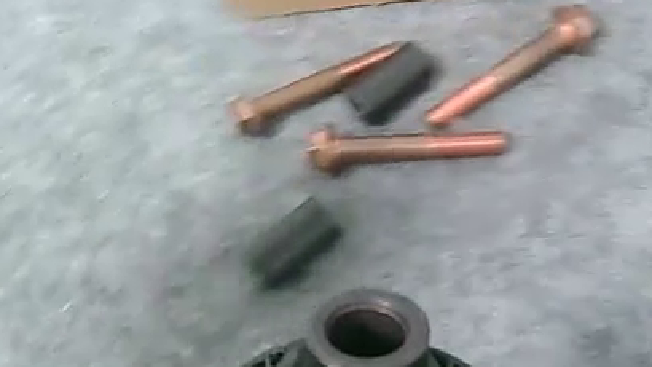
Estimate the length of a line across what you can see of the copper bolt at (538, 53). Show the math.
True size ≈ 6.4 cm
Edge pixels: (459, 117), (589, 13)
Apparent size = √((589 − 459)² + (117 − 13)²) = 166 px
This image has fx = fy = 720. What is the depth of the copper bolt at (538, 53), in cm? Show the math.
Depth = focal length × true size ÷ apparent size = 720 × 6.4 ÷ 166 = 27.8 cm
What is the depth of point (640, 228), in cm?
25.0
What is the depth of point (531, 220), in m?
0.26
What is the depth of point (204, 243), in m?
0.28
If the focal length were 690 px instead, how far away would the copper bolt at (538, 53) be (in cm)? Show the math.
Depth = focal length × true size ÷ apparent size = 690 × 6.4 ÷ 166 = 26.6 cm
